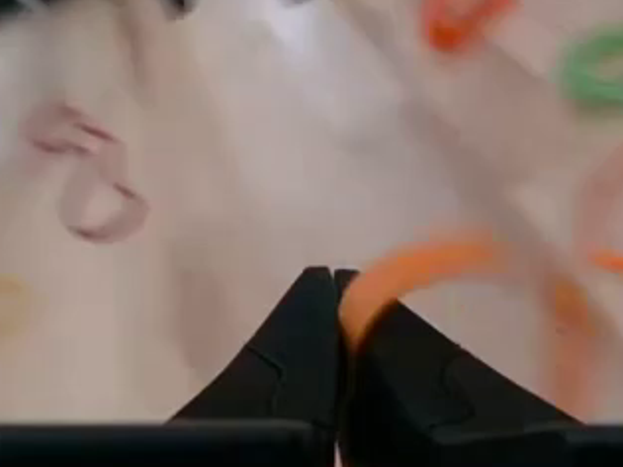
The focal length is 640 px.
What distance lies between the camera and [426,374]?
70 millimetres

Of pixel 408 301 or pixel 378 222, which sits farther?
pixel 378 222

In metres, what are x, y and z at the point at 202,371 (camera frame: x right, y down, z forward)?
(-0.042, 0.052, 0.246)

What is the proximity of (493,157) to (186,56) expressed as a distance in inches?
8.76

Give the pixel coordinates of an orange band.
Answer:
(455, 268)

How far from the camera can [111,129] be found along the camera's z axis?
377mm

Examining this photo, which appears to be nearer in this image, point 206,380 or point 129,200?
point 206,380

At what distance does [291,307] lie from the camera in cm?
8.9

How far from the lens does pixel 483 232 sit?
246 mm

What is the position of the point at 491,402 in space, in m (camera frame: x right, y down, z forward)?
(0.017, 0.016, 0.064)

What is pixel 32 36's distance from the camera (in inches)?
19.97

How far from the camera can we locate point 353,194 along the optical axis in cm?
28.0

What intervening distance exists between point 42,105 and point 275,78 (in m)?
0.178

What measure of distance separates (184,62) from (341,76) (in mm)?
118

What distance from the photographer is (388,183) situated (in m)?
0.278

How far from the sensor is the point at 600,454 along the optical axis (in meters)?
0.036

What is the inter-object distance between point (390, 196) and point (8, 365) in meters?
0.184

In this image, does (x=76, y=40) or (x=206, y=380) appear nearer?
(x=206, y=380)
